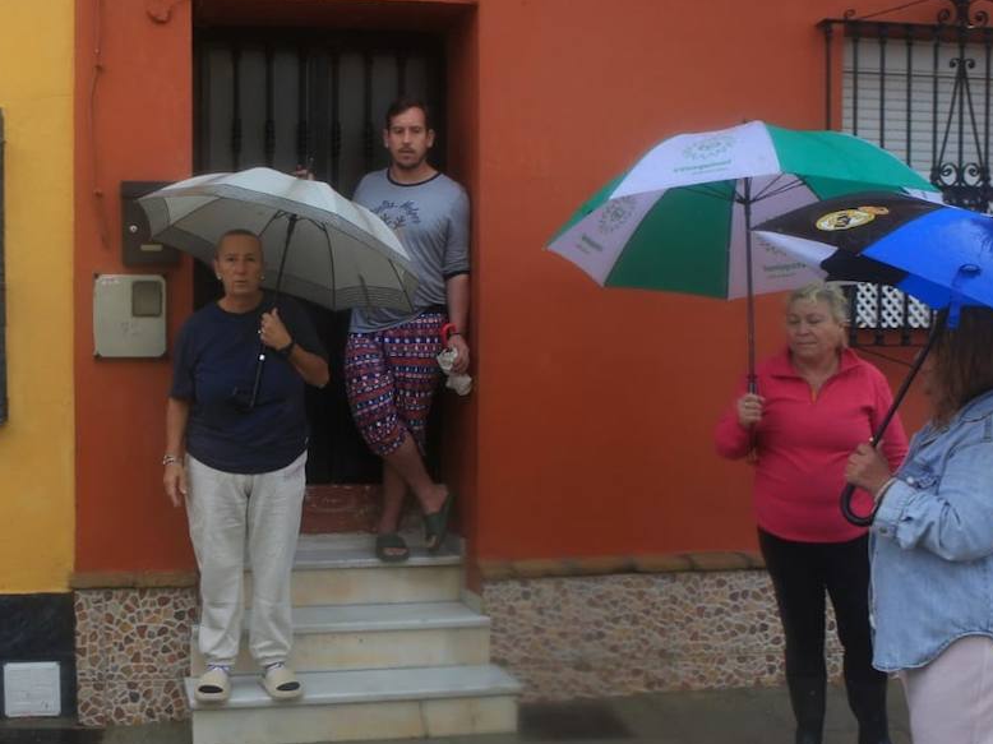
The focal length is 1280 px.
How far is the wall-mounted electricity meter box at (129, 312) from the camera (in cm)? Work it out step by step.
Opposite edges: (128, 273), (128, 360)
Real size ≈ 34.7 cm
Size in pixels = 360 - 273 = 87 px
Depth = focal length * real size / size in pixels = 1280 * 34.7 / 87 = 510.5 cm
